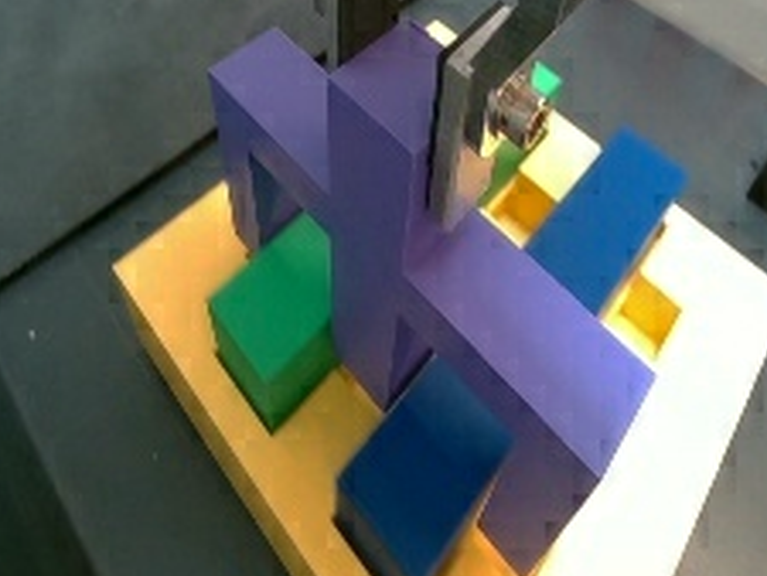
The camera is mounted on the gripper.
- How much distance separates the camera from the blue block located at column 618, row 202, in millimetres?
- Roughly 240 mm.
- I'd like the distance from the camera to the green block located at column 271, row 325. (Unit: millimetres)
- Roughly 197 mm.
